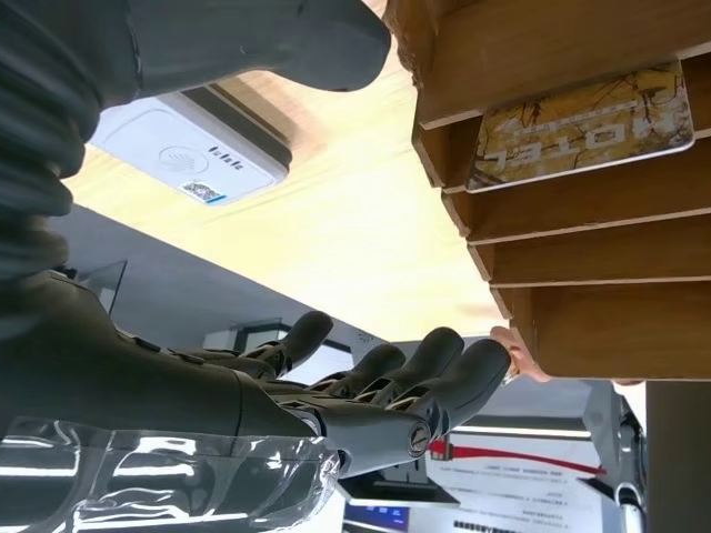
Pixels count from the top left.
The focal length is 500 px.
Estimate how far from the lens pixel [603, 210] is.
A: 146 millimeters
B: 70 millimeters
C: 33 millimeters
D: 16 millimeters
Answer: A
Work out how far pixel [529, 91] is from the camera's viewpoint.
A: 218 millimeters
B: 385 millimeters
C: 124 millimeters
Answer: C
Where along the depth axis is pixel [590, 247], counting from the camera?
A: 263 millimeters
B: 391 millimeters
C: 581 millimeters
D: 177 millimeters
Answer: D
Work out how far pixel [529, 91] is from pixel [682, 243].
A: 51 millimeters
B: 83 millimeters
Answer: B
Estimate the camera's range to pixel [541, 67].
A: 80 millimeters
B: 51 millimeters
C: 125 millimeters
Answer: C
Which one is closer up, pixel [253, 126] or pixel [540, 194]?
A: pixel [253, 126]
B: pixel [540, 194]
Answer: B
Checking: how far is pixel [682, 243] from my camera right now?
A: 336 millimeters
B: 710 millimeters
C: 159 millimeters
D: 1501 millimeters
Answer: C
